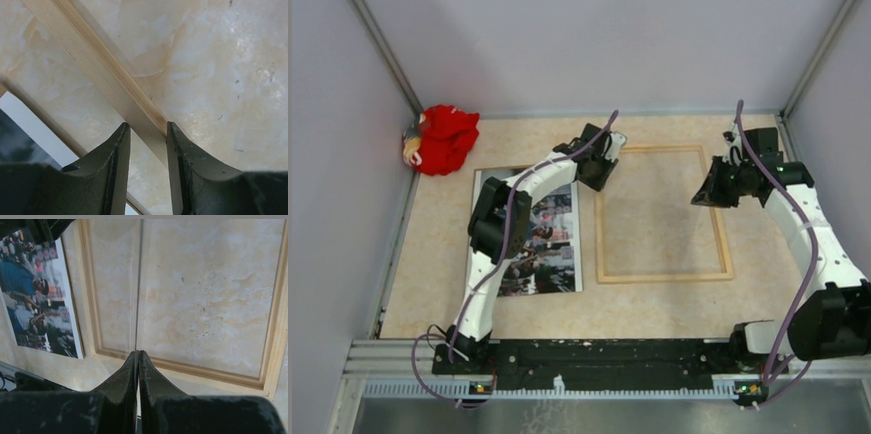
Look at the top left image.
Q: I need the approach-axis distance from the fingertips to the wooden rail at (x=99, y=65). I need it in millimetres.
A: 25 mm.
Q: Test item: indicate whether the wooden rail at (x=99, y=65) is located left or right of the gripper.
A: Left.
